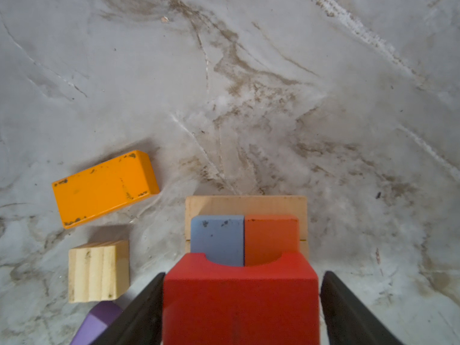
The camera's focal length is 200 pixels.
Turn this photo 90° to the right: does the orange block at pixel (119, 182) end up below or above the red block at pixel (229, 307)? above
Discarding the one that sits lower in the picture, which of the red block at pixel (229, 307) or the orange block at pixel (119, 182) is kept? the orange block
If the red block at pixel (229, 307) and the tan wood block at pixel (99, 262) traded places, would the red block at pixel (229, 307) end up to the right or left of the tan wood block at pixel (99, 262)? left
Sweeping sideways from the photo's centre, which direction gets you to the edge without ever passing the tan wood block at pixel (99, 262), left or right? right
